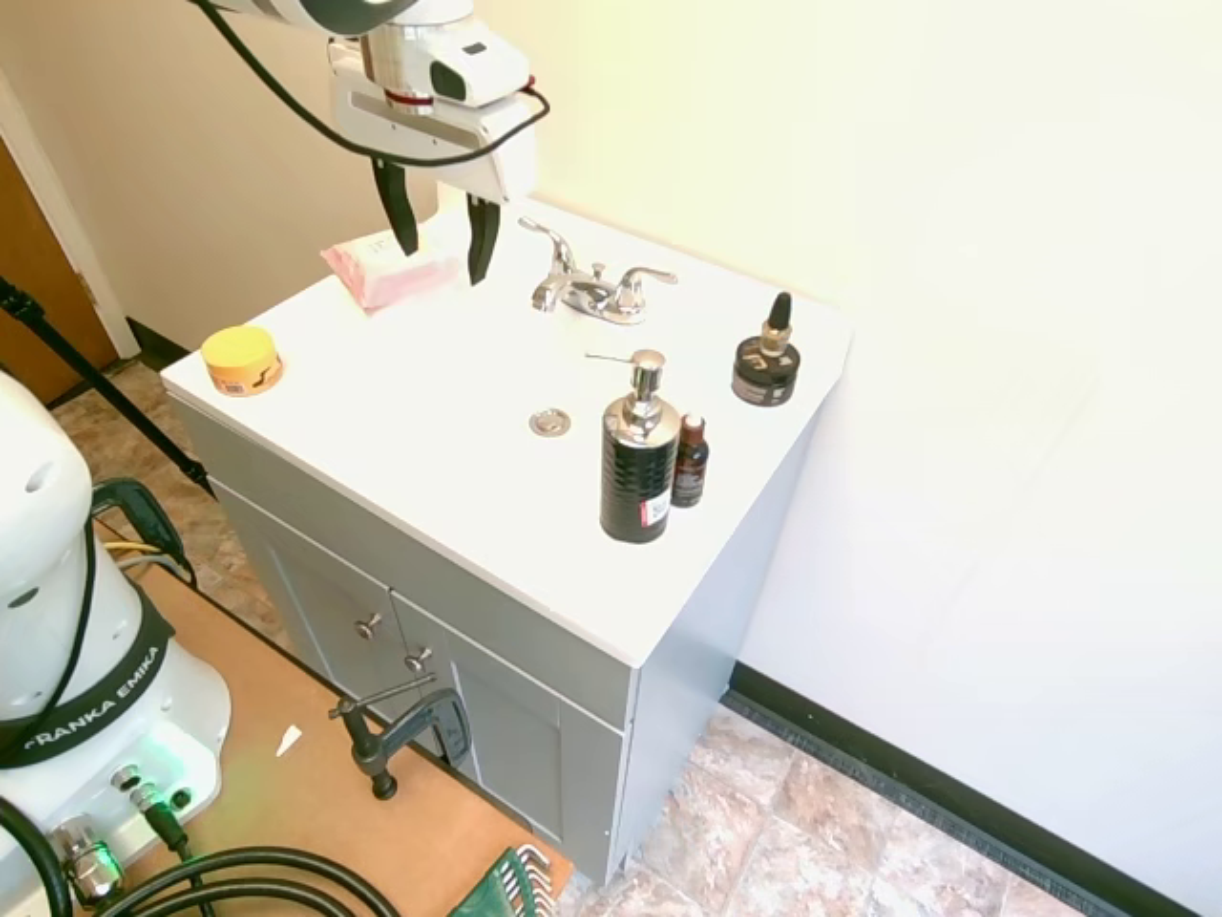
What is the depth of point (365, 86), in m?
0.619
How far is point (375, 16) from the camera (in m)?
0.478
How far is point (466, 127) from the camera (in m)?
0.587
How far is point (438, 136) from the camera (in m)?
0.606
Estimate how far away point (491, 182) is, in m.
0.602
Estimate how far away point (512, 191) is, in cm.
60.1
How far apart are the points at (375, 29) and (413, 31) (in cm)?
3.0
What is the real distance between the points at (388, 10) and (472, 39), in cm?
9.1
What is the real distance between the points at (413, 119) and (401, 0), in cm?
13.4
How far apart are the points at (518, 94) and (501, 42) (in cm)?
3.8
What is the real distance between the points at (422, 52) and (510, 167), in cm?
9.8
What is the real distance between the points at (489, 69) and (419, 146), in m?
0.109
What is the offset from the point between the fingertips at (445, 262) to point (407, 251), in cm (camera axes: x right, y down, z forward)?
-3.8, -1.3, 0.6
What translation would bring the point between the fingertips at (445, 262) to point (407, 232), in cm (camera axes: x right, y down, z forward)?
-3.5, -2.8, -0.5
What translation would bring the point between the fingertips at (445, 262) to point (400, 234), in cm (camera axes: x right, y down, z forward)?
-4.3, -2.6, -0.5
